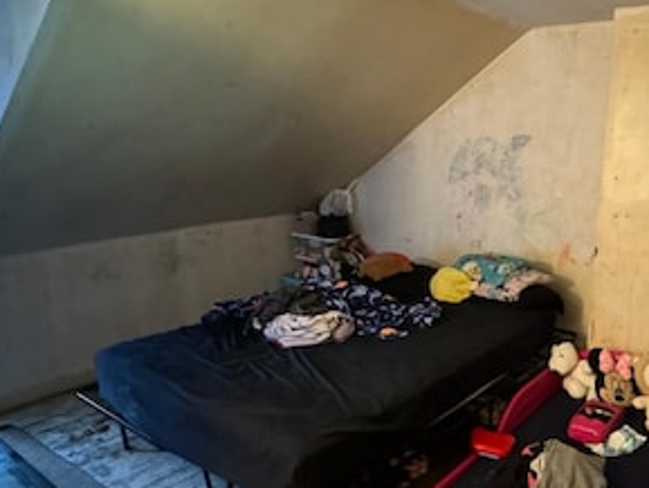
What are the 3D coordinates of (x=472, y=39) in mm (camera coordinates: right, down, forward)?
(885, -1180, 3160)

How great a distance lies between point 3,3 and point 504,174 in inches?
102

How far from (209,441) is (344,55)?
1.99m

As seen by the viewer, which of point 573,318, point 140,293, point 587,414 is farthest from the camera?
point 140,293

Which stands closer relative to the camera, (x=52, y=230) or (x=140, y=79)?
(x=140, y=79)

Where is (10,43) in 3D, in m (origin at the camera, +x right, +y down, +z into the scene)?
(-1.11, -0.74, 2.47)

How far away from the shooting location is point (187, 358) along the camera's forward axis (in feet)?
8.85

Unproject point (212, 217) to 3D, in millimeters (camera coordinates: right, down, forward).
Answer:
(-704, -182, 4254)

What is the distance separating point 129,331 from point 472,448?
2493 millimetres

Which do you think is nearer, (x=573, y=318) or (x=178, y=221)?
(x=573, y=318)

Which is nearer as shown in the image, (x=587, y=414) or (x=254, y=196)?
(x=587, y=414)

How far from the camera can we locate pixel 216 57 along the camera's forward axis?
2.80 meters

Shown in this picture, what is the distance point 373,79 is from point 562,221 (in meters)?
1.42

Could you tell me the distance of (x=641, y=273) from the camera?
8.46 feet

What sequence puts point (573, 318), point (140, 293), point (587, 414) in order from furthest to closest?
point (140, 293), point (573, 318), point (587, 414)

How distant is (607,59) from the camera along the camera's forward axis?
2.87 m

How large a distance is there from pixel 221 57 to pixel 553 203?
2.01 m

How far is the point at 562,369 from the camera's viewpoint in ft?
8.77

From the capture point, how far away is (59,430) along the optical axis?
329 cm

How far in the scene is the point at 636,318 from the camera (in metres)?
2.63

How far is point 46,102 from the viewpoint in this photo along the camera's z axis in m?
2.67

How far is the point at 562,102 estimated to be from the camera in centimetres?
313

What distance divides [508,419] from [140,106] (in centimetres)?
224
